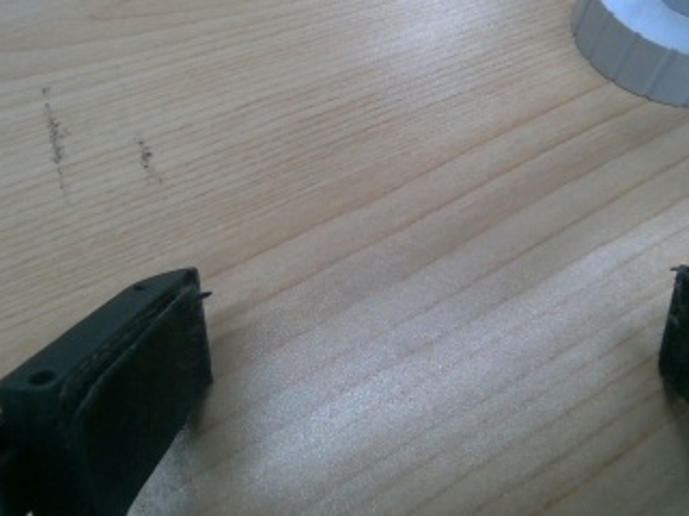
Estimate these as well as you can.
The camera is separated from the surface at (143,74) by 14.0 cm.
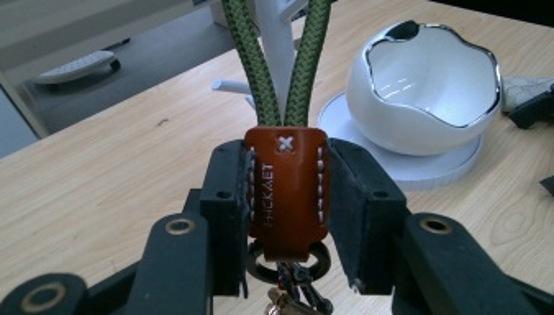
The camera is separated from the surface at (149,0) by 152.1 cm.
